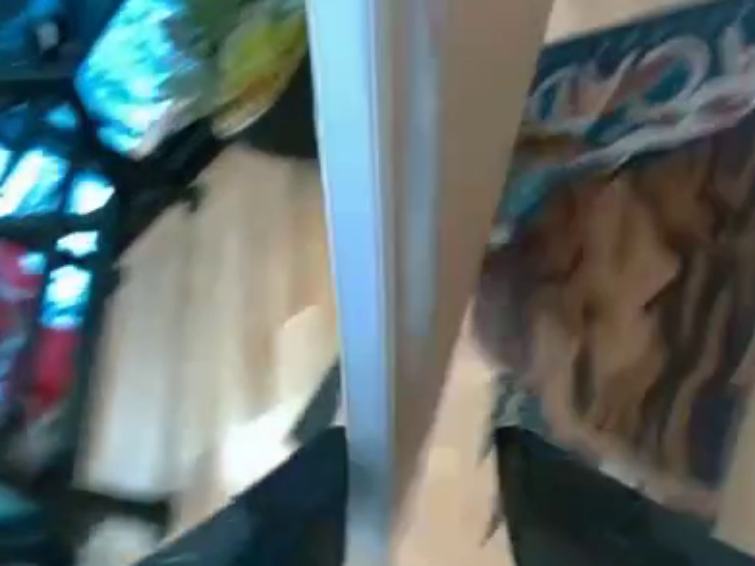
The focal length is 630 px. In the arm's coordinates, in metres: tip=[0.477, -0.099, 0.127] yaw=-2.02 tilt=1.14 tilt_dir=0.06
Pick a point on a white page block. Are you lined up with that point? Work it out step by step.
White page block: at (367, 344)
Spot straight below the gripper: (677, 554)
Offset right in the image ≈ 0.013 m (as if seen from straight overhead; perspective puts the point's pixel left of the landing spot)
Offset up in the image ≈ 0.005 m
Image right, in the arm's axes = (cos(yaw), sin(yaw)) = (cos(-2.02), sin(-2.02)) = (-0.434, -0.901)
Image up, in the arm's axes = (-sin(yaw), cos(yaw)) = (0.901, -0.434)
Move = offset right · image right + offset up · image up = 0.013 · (-0.434, -0.901) + 0.005 · (0.901, -0.434) = (-0.001, -0.014) m
Goal = tip + move = (0.477, -0.099) + (-0.001, -0.014) = (0.476, -0.113) m
Length of the move = √((-0.001)² + (-0.014)²) = 0.014 m
Lined up (within 0.02 m)? 0.014 < 0.02, so yes
